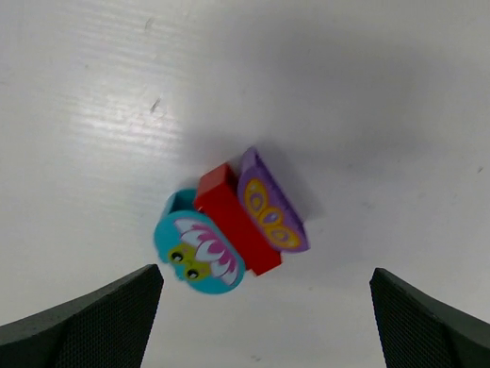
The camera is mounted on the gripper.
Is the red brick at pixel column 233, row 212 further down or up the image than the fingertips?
In the image, the red brick at pixel column 233, row 212 appears further up.

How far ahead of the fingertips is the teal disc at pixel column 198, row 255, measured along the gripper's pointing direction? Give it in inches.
The teal disc at pixel column 198, row 255: 1.8 inches.

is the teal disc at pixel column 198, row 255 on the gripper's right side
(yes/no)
No.

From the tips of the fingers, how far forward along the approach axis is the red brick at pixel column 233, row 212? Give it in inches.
2.2 inches ahead.

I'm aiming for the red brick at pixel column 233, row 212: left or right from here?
That's left.

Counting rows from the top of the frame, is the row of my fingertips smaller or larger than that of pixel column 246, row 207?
The row number is larger for the fingertips.

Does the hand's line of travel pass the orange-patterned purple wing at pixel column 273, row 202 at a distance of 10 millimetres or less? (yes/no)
No.

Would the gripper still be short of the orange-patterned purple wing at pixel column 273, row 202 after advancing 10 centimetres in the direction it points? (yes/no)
No.

